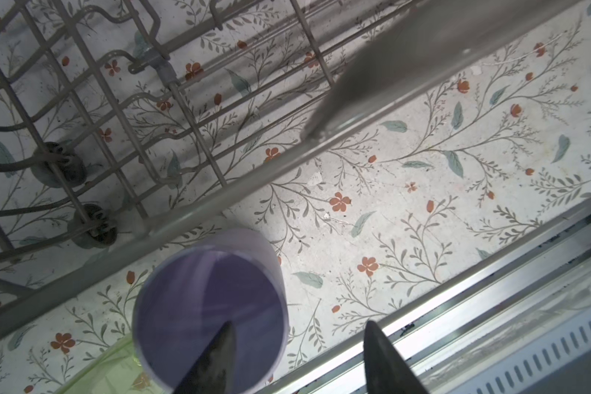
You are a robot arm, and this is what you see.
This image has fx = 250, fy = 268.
How much more forward travel do the fingers need to be level with the lilac cup at (180, 319)? A rough figure will do. Don't use digits. fifty-one millimetres
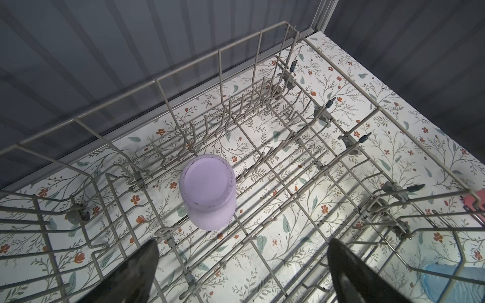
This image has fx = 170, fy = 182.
How much more forward travel do the fingers need to be level with the lilac cup at (208, 178)? A rough figure will do. Don't use digits. ninety-two millimetres
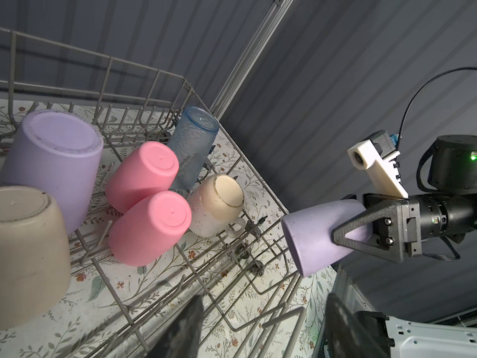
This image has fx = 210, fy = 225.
How much more forward travel do the fingers need to be level with the beige cup at (18, 277)? A rough figure will do. Don't use digits. sixty-six millimetres
